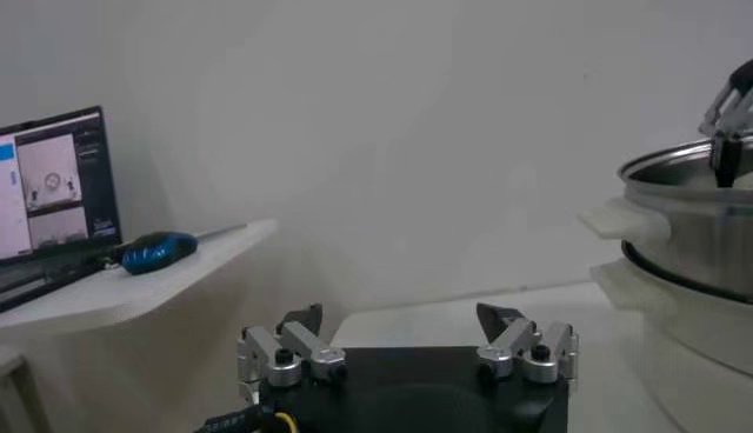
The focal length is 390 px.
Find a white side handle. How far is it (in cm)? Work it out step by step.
Pixel: (618, 220)
Opposite edges: (583, 213), (670, 227)
Apparent size = √((670 − 583)² + (227 − 213)²) = 88 px
True size ≈ 7.3 cm
Distance from the camera = focal length × true size / apparent size = 390 × 7.3 / 88 = 32.4 cm
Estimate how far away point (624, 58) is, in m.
0.564
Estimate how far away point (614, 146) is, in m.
0.594
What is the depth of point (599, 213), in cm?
33.2
